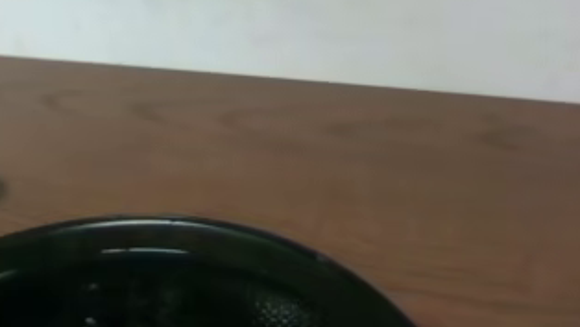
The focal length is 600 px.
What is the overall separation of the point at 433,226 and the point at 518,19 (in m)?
0.245

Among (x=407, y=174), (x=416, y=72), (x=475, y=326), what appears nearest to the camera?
(x=475, y=326)

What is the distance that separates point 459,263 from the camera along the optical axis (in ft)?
1.249

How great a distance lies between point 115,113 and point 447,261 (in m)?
0.352

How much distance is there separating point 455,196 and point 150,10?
0.386 meters

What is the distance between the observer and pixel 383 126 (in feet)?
1.786

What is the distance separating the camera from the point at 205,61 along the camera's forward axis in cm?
65.5

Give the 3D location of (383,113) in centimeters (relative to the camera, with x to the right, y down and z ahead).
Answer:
(8.7, -4.7, 56.7)

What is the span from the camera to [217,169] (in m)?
0.485

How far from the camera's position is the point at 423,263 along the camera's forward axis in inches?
15.00

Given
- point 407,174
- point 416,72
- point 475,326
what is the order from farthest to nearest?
point 416,72 → point 407,174 → point 475,326

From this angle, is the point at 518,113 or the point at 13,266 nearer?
the point at 13,266

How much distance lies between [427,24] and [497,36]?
0.064 meters

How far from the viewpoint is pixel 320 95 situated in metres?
0.603

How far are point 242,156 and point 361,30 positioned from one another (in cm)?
18.8

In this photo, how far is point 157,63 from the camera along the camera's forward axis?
2.208 ft

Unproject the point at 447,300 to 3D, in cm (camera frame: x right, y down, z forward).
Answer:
(9.1, 7.9, 35.1)

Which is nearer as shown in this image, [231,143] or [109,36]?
[231,143]

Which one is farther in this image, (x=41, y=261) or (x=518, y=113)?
(x=518, y=113)

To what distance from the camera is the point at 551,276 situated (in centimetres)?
37.0

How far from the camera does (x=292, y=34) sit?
0.611 m

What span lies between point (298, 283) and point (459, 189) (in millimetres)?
169

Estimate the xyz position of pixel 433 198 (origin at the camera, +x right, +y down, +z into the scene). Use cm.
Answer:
(10.4, 2.5, 44.3)
